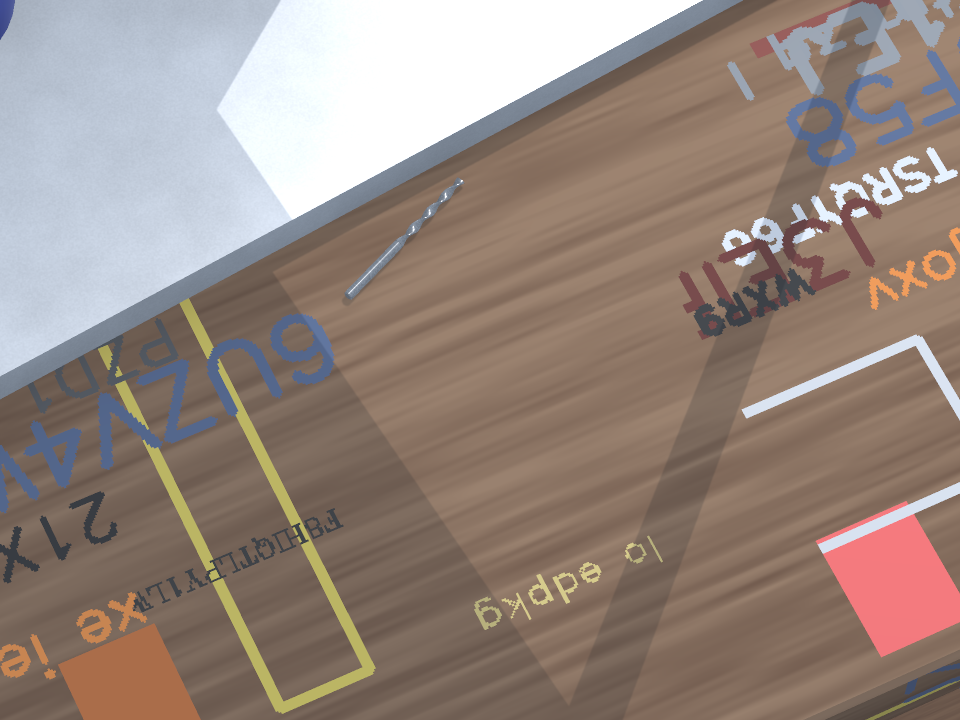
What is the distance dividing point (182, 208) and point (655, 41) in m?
0.16

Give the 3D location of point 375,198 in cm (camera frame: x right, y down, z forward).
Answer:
(-3.2, -5.0, 126.3)

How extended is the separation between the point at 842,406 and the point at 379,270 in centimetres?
14.6

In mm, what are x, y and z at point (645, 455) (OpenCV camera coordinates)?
(49, 28, 1226)

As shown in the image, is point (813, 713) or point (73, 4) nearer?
point (813, 713)

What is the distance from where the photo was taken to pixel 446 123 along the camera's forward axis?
1260 millimetres

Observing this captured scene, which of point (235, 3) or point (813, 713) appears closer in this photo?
point (813, 713)

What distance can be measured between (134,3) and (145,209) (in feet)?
0.24

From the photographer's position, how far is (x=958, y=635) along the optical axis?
1201 mm

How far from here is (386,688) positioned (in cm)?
119.0

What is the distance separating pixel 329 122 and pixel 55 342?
0.363ft

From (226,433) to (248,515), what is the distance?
0.091 feet

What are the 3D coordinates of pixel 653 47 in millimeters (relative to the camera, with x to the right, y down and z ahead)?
(54, -98, 1289)

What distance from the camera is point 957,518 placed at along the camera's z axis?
1.22 metres

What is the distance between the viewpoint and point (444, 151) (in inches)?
49.79

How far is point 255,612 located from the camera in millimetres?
1200

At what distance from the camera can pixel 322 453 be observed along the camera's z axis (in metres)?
1.22

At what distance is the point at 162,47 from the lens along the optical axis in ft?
4.17

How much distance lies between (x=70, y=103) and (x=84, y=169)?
0.02m

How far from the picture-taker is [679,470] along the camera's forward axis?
1224 mm
